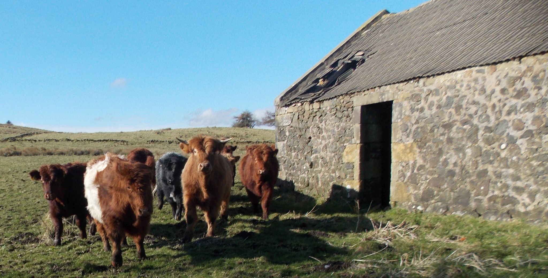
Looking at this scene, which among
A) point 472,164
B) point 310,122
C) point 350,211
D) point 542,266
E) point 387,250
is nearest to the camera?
point 542,266

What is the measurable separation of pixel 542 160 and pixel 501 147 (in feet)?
2.24

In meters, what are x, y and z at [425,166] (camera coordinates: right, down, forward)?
(3.15, 0.57, 8.27)

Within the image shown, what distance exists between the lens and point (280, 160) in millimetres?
12930

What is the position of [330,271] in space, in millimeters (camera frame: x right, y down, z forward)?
(774, 1836, 5496)

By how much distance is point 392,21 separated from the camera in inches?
534

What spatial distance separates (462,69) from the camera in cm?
756

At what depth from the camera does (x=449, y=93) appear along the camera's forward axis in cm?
779

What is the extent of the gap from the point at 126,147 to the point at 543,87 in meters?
29.3

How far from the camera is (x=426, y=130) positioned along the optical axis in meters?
8.27

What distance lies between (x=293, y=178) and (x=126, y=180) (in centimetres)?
703

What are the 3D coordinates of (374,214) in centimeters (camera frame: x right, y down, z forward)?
(221, 167, 877)

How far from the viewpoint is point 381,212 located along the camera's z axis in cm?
888

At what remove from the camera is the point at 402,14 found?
1368cm

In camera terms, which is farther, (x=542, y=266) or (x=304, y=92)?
(x=304, y=92)

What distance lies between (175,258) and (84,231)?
8.57 ft

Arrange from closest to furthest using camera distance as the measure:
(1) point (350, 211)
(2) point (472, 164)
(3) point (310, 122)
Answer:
1. (2) point (472, 164)
2. (1) point (350, 211)
3. (3) point (310, 122)

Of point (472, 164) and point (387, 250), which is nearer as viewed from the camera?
point (387, 250)

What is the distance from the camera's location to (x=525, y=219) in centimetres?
645

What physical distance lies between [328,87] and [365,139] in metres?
2.35

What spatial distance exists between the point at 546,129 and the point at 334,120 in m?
5.14

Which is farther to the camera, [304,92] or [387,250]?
[304,92]

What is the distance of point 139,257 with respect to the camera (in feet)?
20.6
